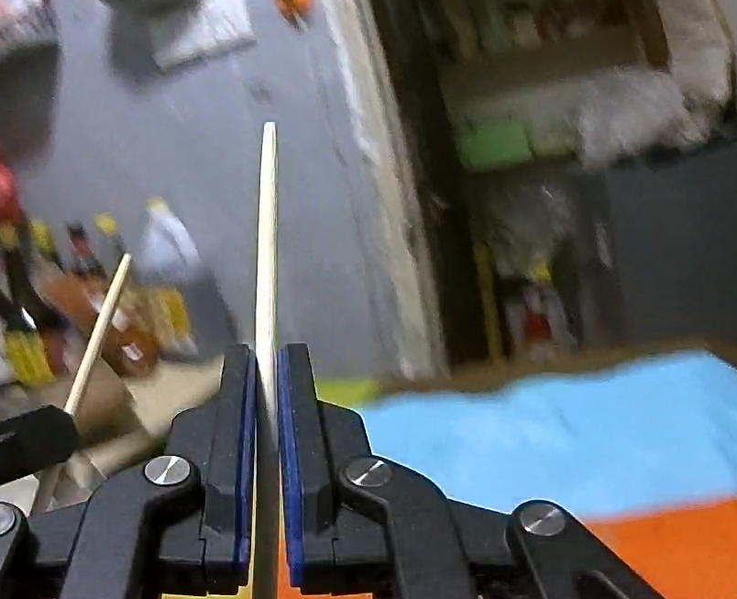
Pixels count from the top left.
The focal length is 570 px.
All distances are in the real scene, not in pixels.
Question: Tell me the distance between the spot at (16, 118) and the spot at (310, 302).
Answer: 69 centimetres

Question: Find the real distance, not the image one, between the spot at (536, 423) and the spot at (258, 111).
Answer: 59 centimetres

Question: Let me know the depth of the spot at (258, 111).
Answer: 79 centimetres

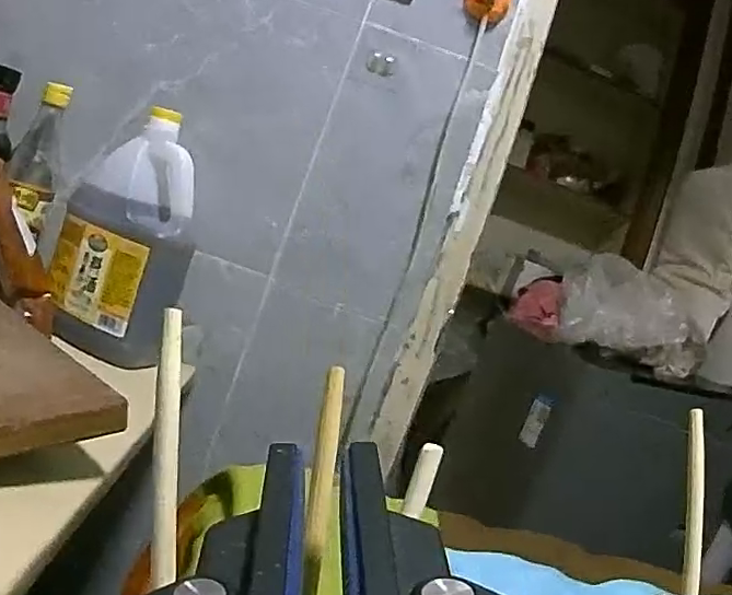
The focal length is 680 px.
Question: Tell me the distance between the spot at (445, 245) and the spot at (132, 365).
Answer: 36 centimetres

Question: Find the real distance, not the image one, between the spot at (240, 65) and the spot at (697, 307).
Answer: 135 centimetres

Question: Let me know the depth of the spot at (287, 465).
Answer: 11 centimetres

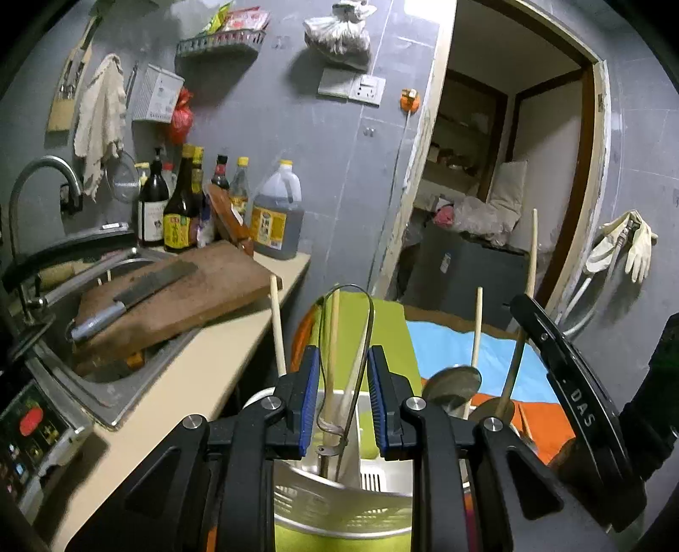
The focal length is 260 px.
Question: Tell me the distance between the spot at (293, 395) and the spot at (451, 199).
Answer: 211 centimetres

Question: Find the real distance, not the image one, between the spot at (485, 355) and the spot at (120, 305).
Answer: 64 centimetres

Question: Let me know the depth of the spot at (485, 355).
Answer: 43 centimetres

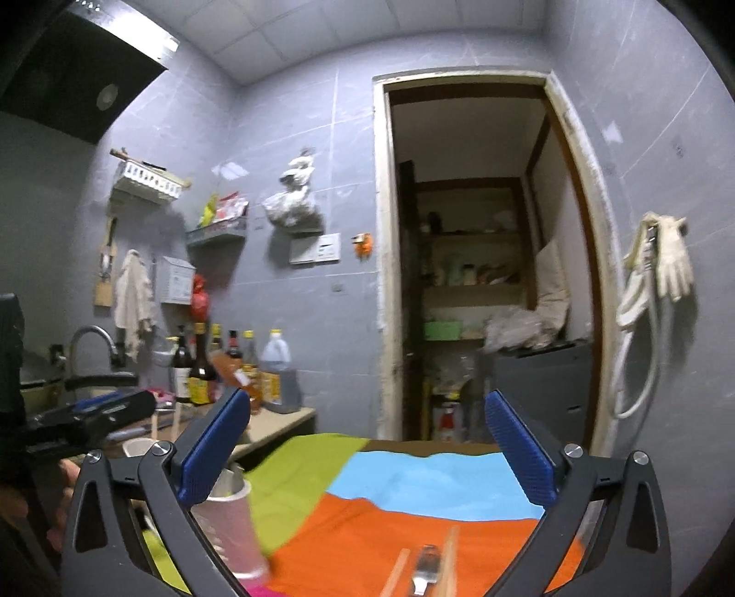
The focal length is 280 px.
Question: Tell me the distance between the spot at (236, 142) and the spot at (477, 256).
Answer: 175 centimetres

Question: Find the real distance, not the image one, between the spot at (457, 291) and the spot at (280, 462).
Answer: 182 centimetres

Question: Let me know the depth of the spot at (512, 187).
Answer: 181 centimetres

